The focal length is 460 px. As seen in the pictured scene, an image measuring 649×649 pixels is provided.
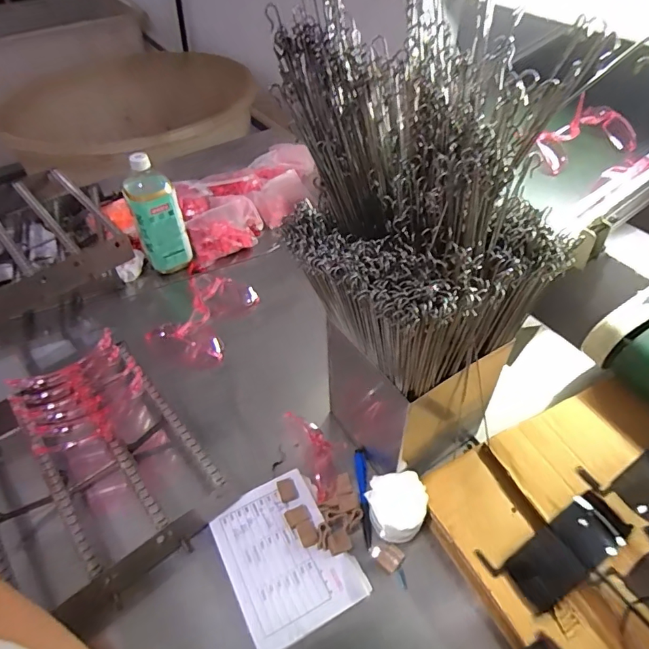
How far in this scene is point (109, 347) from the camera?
25.43 inches

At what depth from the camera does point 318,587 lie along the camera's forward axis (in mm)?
526

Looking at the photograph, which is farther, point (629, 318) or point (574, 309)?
point (574, 309)

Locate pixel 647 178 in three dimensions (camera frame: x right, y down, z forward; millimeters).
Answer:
(543, -245, 780)

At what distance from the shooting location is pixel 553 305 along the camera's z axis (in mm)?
948

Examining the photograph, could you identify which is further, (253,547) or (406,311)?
(253,547)

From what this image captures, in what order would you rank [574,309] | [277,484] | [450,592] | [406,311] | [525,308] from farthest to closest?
1. [574,309]
2. [277,484]
3. [450,592]
4. [525,308]
5. [406,311]

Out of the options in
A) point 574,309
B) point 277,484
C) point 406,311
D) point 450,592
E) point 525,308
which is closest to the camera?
point 406,311

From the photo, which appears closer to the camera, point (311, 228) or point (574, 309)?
point (311, 228)

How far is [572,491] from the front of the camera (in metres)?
0.552

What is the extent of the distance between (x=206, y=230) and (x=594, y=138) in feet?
2.470

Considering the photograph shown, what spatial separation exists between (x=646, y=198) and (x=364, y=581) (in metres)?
0.789

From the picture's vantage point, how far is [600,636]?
463 millimetres

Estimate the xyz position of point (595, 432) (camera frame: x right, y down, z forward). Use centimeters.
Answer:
(35.6, 14.2, 61.0)

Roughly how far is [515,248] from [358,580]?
397mm

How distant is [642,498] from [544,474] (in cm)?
14.0

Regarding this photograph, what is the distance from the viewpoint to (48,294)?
81.4 cm

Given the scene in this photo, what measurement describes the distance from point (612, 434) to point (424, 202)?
0.438 meters

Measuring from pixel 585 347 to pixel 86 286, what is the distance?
85.3 centimetres

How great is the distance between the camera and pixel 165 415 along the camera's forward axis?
2.037ft

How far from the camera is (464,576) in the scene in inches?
20.93

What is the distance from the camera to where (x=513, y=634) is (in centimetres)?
47.3

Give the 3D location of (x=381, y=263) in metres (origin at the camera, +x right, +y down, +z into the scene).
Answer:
(0.049, -0.052, 0.401)
